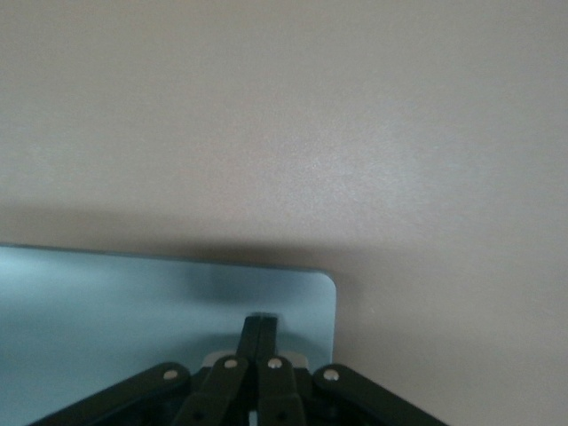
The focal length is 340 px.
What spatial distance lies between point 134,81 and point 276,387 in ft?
0.579

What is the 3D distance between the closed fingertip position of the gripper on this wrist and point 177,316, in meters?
0.049

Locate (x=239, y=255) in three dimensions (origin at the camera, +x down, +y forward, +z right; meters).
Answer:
(0.022, 0.188, -0.026)

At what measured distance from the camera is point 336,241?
0.186 m

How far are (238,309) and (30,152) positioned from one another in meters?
0.150

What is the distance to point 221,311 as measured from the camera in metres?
0.177

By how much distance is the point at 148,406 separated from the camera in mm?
99

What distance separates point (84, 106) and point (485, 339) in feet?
0.839

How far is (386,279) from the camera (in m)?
0.184

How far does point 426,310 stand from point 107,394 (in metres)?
0.152

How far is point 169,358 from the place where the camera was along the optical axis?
179 millimetres

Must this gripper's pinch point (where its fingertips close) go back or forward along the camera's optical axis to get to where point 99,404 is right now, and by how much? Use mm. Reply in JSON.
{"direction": "back", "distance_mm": 68}

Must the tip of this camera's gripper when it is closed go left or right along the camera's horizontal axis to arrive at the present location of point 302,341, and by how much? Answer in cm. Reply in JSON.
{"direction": "right", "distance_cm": 1.9}

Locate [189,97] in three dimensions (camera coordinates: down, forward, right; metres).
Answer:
(-0.065, 0.191, -0.054)

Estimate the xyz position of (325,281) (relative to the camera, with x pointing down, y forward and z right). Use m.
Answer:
(0.034, 0.174, 0.020)

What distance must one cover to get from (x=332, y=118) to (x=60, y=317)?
0.597 feet

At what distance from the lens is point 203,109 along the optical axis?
0.190m

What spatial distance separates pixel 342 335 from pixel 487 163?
0.121 metres

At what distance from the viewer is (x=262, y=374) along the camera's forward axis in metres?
0.112

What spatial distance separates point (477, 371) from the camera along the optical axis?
7.14 inches

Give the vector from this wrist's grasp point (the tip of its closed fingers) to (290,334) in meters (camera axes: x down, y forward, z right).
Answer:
(0.001, 0.011, 0.013)

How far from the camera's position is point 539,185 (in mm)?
181
